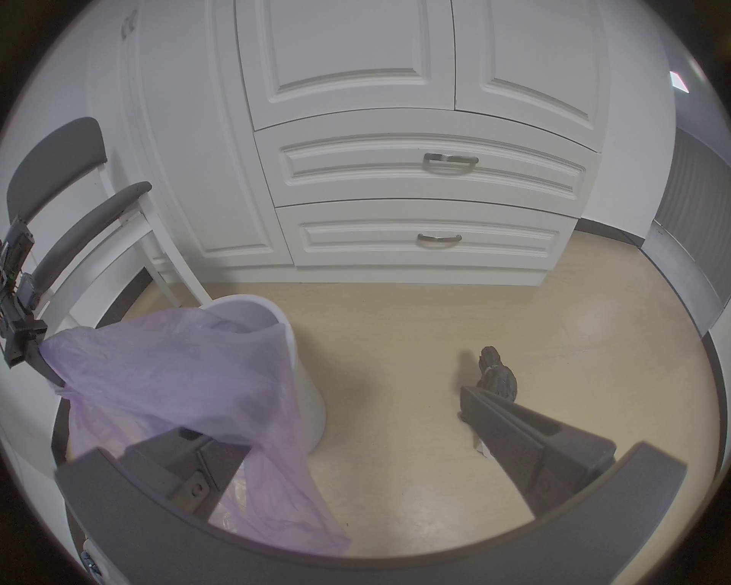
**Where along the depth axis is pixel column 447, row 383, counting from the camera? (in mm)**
371 mm

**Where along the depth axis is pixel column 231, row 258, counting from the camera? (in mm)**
559 mm

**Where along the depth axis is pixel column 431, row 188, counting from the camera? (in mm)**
370 mm

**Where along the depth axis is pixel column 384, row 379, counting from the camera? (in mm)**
393 mm

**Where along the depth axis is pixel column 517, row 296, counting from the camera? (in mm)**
514 mm

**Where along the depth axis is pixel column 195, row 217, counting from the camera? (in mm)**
452 mm

